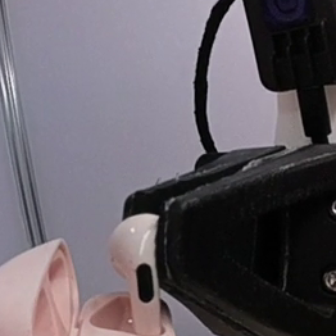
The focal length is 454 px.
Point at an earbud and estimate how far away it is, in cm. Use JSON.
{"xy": [137, 253], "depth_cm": 9.0}
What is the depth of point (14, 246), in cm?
91.0
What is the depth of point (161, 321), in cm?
9.2
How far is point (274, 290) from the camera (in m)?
0.106
